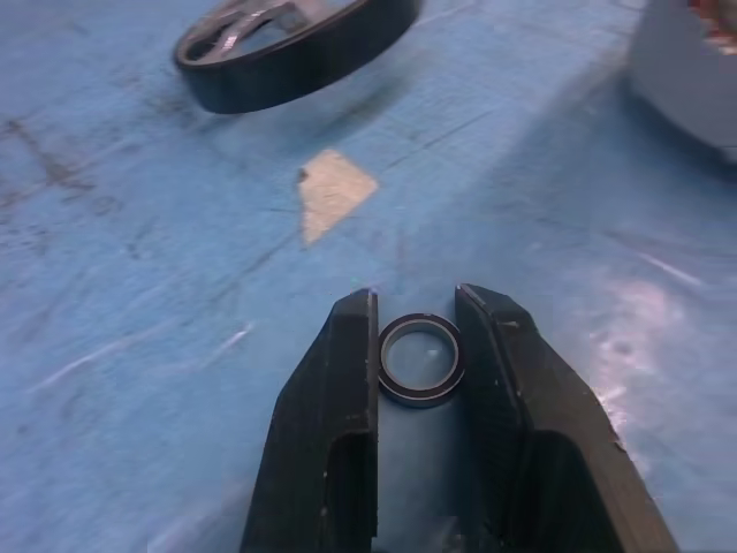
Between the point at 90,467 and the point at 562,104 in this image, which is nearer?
the point at 90,467

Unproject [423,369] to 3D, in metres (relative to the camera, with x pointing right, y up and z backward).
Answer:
(0.011, -0.019, -0.095)

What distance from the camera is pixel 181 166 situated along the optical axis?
14.0 centimetres

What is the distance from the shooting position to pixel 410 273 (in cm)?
10.9

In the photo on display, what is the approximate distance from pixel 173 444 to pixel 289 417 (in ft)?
0.130

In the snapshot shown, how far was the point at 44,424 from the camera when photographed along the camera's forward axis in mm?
94

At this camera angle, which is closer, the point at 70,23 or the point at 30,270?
the point at 30,270

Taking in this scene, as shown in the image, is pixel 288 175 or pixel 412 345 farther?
pixel 288 175

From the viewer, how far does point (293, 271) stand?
113 mm

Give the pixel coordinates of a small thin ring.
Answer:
(422, 361)

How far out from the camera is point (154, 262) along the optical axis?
0.389 ft

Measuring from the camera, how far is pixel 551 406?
0.210 feet

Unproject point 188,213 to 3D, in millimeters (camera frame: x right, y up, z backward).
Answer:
(-51, 19, -128)

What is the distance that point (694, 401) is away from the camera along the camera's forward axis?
86 millimetres

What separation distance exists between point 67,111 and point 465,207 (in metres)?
0.150

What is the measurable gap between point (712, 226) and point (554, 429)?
84 millimetres

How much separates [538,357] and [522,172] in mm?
70

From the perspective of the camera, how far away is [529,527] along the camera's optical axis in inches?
2.69
